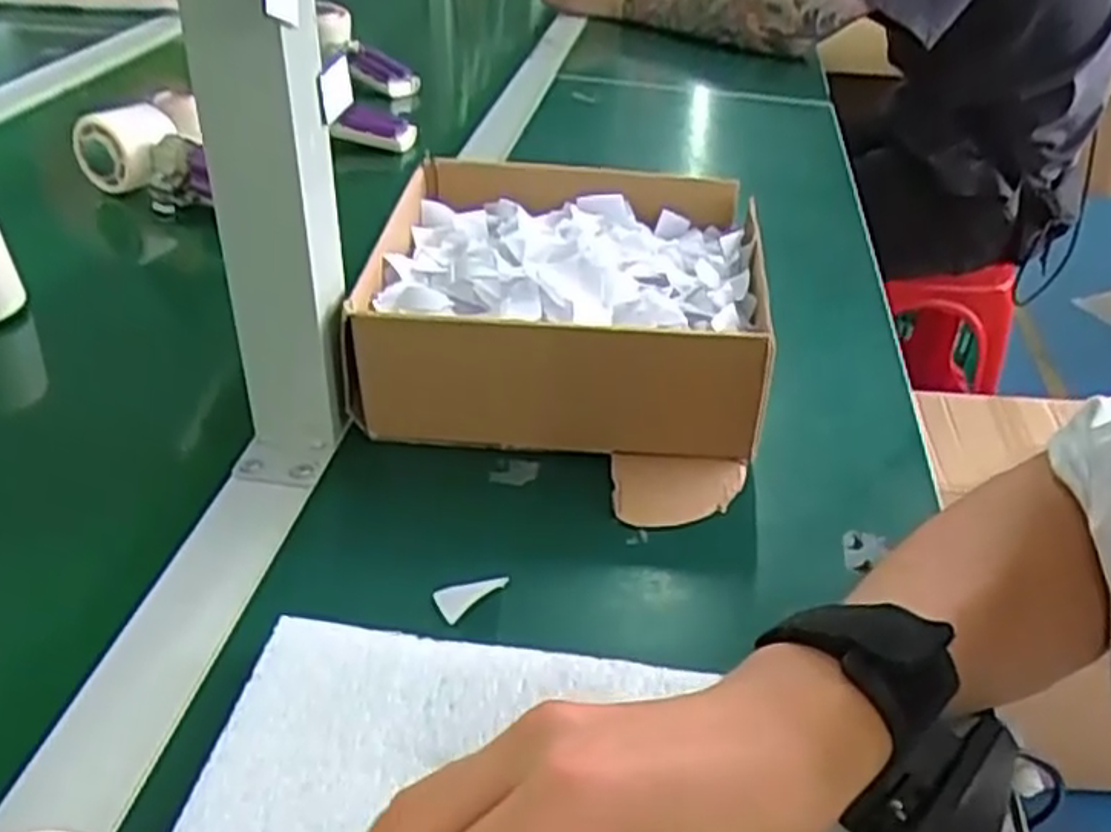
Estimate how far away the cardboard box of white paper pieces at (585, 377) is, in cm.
54.6
